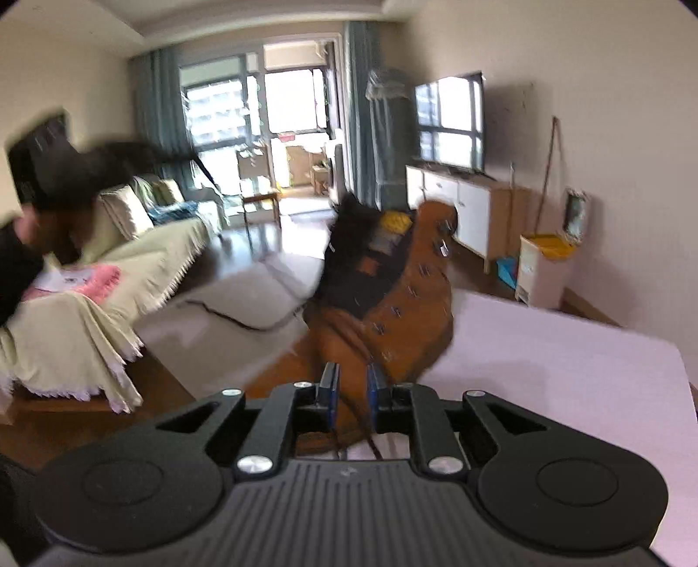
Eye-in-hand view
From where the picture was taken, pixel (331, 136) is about four hundred sixty centimetres away.
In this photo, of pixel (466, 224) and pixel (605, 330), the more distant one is pixel (466, 224).
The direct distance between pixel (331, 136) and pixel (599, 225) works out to four hundred twenty-three centimetres.
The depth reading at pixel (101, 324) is ninety-five centimetres.
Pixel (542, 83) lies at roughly one hundred thirty-seven centimetres from the camera.
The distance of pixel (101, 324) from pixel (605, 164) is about two hundred thirty-five centimetres.
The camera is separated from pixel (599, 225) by one hundred twenty-nine centimetres.
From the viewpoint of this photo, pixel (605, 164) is one hundred fourteen centimetres away.
